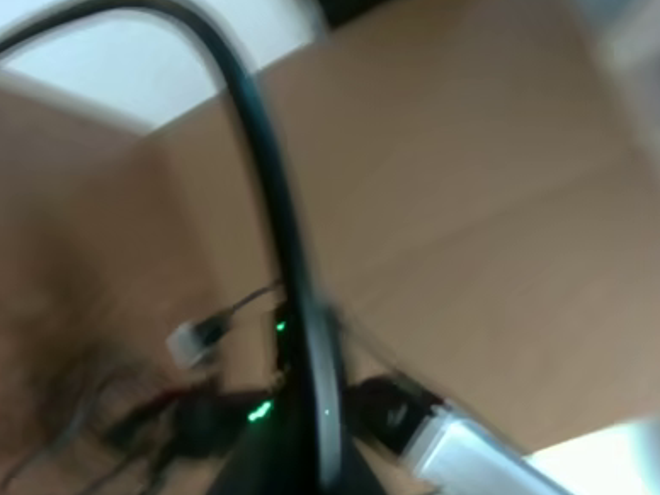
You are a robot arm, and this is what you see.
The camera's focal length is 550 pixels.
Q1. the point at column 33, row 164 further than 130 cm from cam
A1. nope

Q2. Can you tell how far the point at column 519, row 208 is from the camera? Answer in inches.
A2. approximately 36.6 in

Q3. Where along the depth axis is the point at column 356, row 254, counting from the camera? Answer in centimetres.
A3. approximately 97.7 cm

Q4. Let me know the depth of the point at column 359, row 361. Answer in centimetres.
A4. approximately 98.0 cm

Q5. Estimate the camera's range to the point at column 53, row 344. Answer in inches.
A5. approximately 22.0 in

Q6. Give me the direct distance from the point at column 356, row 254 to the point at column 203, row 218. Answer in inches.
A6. approximately 11.5 in

